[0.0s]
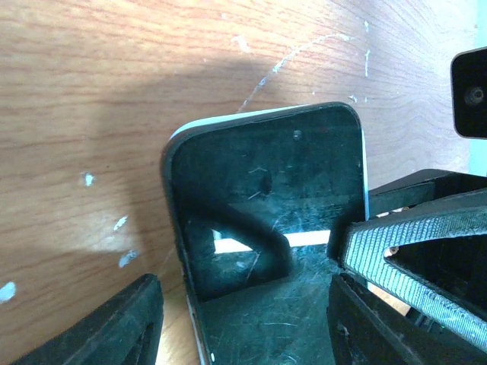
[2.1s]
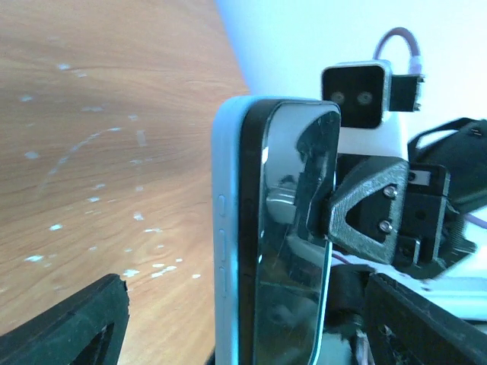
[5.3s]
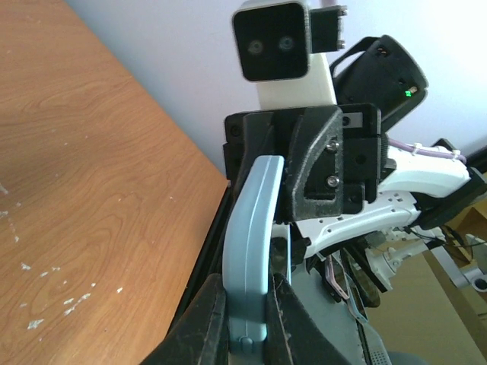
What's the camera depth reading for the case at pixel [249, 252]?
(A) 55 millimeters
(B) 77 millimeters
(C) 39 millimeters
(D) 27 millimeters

(B)

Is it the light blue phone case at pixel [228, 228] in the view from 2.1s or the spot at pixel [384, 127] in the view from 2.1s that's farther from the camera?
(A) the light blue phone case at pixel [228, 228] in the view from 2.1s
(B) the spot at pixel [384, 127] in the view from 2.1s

(B)

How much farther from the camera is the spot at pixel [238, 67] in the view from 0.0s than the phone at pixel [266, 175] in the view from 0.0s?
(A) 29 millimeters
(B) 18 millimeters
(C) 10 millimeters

(A)

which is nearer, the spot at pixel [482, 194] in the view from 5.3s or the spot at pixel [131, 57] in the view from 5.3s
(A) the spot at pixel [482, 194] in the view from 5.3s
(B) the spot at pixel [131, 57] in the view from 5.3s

(A)

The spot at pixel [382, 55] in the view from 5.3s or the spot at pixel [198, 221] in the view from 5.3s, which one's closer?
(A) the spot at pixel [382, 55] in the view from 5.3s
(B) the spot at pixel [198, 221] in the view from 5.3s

(A)

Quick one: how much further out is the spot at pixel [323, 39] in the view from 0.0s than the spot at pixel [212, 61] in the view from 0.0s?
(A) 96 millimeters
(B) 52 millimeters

(B)

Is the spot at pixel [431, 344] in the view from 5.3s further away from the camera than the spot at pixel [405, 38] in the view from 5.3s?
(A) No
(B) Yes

(B)

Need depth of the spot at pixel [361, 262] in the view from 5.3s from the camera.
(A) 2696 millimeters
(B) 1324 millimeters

(B)

